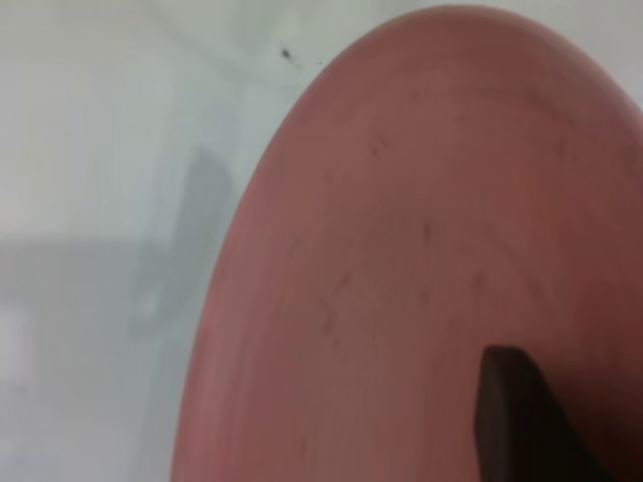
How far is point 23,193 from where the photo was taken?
0.973 feet

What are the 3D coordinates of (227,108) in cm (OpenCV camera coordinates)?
(-5.0, -7.7, 34.3)

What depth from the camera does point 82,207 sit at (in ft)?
1.014

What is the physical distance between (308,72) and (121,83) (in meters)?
0.110

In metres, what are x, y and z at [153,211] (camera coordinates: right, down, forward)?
(-0.086, -0.018, 0.325)

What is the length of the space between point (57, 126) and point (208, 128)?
0.250ft

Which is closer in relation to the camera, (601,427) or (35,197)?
(601,427)

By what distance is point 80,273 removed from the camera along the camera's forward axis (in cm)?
30.9

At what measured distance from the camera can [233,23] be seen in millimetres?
344

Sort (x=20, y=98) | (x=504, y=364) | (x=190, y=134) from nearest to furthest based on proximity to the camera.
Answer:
(x=504, y=364) → (x=20, y=98) → (x=190, y=134)

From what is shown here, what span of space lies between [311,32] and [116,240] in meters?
0.168

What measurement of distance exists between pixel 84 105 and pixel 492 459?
0.889 feet

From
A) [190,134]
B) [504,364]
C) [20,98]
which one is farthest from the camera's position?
[190,134]

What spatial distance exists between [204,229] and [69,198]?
7.0cm

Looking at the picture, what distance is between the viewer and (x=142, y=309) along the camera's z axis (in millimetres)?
323

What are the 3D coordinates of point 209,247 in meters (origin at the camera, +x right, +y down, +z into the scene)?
(-0.059, 0.001, 0.339)

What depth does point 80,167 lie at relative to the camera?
0.308 m

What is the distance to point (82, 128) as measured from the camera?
30.9 cm

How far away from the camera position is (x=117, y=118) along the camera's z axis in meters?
0.316

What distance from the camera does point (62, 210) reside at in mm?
305

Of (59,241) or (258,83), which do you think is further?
(258,83)

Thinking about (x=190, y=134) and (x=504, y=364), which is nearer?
(x=504, y=364)

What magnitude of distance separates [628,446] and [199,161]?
0.267 m
